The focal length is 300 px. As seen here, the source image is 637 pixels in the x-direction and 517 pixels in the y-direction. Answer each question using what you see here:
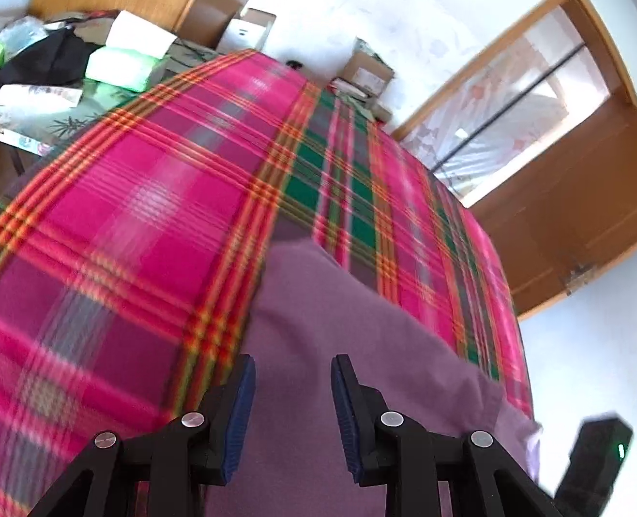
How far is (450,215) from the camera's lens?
1.830 ft

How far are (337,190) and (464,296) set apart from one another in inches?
9.60

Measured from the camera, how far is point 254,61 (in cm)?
43.2

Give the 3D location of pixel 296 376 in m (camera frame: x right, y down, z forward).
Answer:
(-0.012, 0.065, 0.157)

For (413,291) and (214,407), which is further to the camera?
(413,291)

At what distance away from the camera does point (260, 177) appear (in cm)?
25.8

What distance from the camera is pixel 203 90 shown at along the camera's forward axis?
11.31 inches

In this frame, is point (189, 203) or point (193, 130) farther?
point (193, 130)

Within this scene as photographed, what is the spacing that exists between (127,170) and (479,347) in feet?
1.446

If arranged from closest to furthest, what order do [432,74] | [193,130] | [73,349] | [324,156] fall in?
1. [73,349]
2. [193,130]
3. [324,156]
4. [432,74]

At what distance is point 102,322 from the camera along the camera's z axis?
119mm

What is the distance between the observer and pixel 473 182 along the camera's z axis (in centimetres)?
182.7

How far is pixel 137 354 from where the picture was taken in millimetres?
124

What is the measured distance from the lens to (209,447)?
2.53 inches

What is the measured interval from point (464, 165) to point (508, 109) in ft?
1.676

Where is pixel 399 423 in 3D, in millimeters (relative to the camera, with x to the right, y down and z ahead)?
(24, 47, 74)

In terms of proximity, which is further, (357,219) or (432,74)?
(432,74)

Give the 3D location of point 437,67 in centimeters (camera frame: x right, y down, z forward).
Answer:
(57.0, -90.5, 111.5)

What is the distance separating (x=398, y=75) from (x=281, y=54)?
0.548 meters

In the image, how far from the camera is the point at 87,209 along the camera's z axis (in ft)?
0.466

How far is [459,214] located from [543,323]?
114.2cm

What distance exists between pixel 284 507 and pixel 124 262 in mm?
159

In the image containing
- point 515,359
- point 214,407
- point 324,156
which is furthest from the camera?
point 515,359
